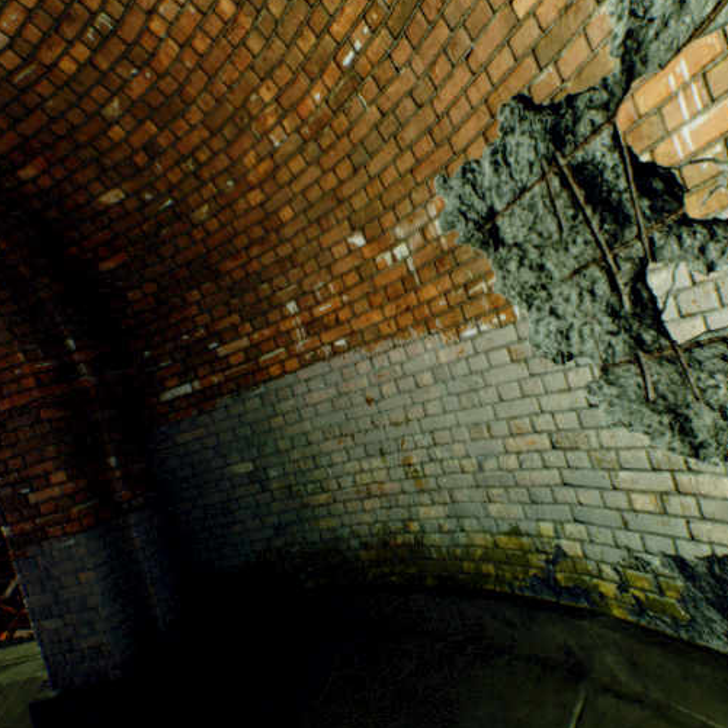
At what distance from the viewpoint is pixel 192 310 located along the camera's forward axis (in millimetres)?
3777

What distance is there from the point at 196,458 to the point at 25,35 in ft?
9.48

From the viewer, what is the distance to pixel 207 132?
3079 mm

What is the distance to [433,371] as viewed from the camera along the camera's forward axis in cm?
271

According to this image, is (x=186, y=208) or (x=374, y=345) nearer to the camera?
(x=374, y=345)

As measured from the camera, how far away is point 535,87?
1768mm

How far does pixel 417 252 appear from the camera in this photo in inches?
102

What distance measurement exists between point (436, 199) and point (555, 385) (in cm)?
111

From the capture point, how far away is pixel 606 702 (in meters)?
1.89

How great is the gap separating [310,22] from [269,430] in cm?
257

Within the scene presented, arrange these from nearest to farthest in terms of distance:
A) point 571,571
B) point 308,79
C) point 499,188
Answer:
1. point 499,188
2. point 571,571
3. point 308,79

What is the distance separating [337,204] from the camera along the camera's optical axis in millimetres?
2886

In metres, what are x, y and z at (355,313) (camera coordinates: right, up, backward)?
(-0.04, 0.32, -3.04)

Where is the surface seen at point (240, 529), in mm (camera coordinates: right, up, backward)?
(-998, -1366, -3845)

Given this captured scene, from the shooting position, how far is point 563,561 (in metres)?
2.26

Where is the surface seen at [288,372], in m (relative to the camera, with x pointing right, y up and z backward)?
(-0.54, -0.07, -3.48)

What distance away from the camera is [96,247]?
12.5 ft

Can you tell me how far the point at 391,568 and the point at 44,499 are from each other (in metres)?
2.59

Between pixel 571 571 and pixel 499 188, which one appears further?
pixel 571 571

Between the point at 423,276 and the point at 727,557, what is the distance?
73.2 inches

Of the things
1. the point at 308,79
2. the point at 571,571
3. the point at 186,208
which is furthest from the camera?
the point at 186,208

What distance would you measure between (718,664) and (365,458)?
214cm

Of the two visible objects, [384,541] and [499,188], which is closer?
[499,188]
